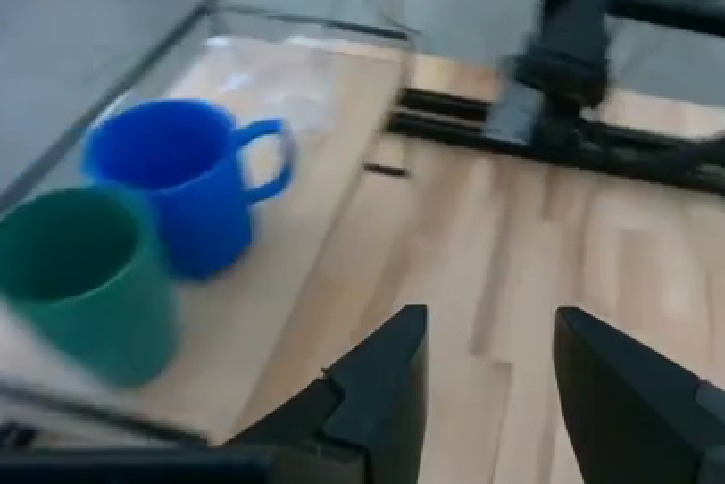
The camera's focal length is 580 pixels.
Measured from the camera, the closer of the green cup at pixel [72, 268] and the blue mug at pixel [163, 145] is the green cup.
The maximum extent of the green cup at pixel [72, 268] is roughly 11 cm.
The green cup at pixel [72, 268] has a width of 7 cm.
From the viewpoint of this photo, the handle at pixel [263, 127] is 37 cm away.
